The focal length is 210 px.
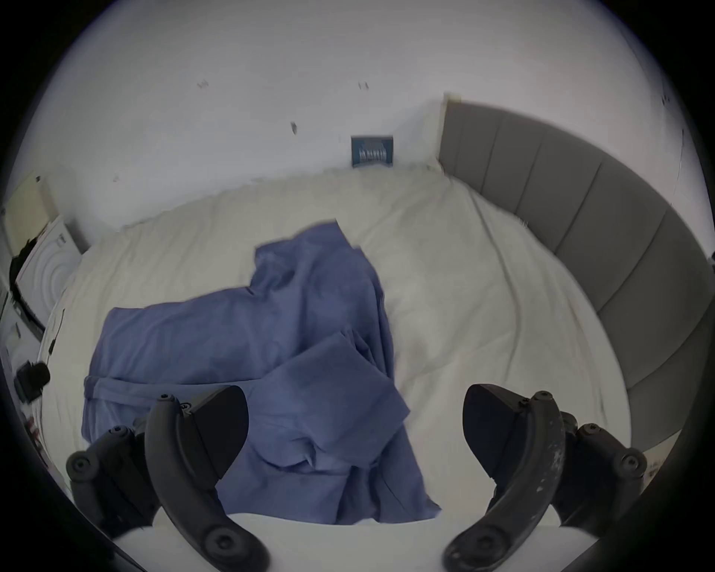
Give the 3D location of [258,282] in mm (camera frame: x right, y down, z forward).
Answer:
(-150, -7, 296)

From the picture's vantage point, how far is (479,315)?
0.898ft

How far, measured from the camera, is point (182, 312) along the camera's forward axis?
0.274 meters

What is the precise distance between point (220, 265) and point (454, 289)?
0.422 m

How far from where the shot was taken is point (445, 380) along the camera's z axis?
222 millimetres

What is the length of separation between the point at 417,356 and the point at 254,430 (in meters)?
0.202

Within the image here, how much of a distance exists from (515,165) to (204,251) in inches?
30.11

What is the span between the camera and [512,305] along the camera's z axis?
0.278m

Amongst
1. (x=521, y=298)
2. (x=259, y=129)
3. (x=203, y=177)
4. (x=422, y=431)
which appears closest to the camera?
(x=422, y=431)

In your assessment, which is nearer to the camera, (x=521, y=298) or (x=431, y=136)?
(x=521, y=298)

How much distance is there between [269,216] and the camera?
471mm

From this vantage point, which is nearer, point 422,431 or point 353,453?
point 353,453

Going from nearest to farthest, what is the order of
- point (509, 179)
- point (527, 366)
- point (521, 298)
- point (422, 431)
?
1. point (422, 431)
2. point (527, 366)
3. point (521, 298)
4. point (509, 179)

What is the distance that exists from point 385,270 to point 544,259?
1.079ft

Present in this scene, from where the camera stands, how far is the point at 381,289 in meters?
0.298

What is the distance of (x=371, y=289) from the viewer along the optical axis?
281 mm

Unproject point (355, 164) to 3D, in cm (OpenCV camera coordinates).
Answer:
(-1.2, -51.3, 79.1)

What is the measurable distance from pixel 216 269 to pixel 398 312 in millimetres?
338

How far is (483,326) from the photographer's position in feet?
0.859

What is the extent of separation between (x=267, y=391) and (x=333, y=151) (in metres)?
0.858

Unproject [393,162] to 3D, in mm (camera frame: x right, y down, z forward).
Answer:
(156, -539, 812)

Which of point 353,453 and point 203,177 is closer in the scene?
point 353,453

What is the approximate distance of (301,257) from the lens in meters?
0.309
